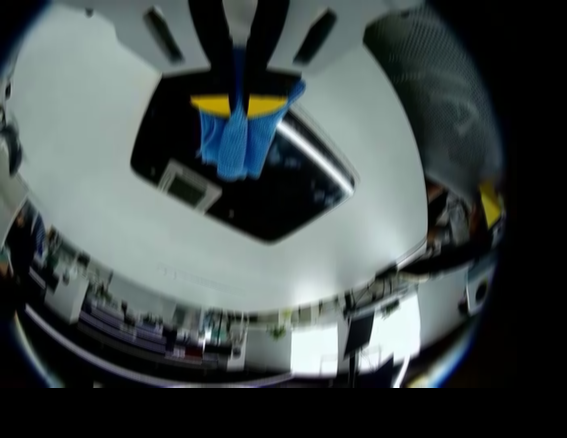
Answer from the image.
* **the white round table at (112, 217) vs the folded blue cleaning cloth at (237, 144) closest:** folded blue cleaning cloth
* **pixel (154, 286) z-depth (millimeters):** 665
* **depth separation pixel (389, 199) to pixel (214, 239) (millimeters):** 79
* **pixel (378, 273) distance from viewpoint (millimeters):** 420
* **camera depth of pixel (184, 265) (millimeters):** 369
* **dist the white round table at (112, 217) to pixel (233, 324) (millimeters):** 4234
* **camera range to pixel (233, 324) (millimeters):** 3111
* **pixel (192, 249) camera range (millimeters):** 300
